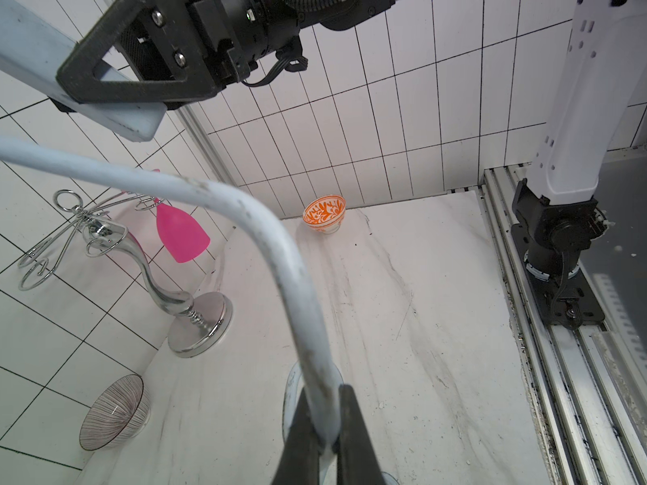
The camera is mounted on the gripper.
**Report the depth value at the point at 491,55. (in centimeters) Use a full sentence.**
The point at 491,55 is at a depth of 51.7 cm.

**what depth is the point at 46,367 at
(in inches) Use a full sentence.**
From the viewpoint of this photo, the point at 46,367 is 17.7 in away.

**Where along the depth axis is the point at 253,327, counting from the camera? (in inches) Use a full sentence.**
Looking through the camera, the point at 253,327 is about 21.7 in away.

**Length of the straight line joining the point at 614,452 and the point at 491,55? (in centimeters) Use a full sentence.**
The Euclidean distance from the point at 614,452 to the point at 491,55 measures 58.8 cm.

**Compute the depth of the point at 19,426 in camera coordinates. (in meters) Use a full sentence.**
Measured from the camera, the point at 19,426 is 0.416 m away.

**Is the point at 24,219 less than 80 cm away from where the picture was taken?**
Yes

